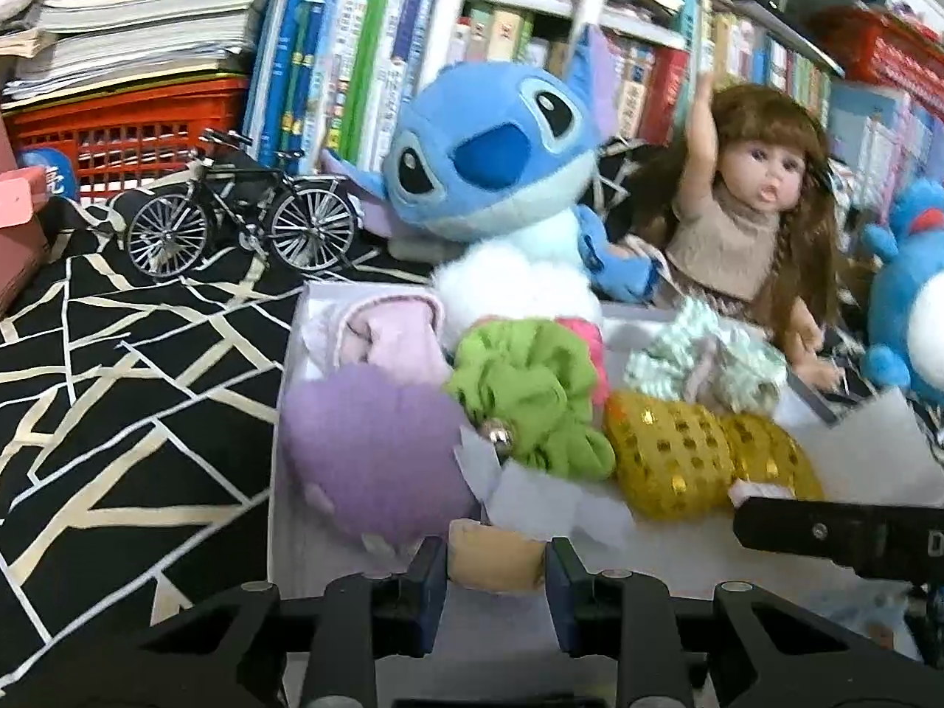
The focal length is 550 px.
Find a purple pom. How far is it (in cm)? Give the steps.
Position in the image: (365, 440)
Endpoints: (292, 465), (456, 445)
Span in the image = √((456 - 292)² + (465 - 445)²) = 165 px
Real span ≈ 5.9 cm
Depth = focal length · real span / span in the image = 550 · 5.9 / 165 = 19.7 cm
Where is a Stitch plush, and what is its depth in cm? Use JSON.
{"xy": [493, 154], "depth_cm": 30.8}
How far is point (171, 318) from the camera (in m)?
0.29
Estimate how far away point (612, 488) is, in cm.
23.1
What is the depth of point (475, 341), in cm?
25.0
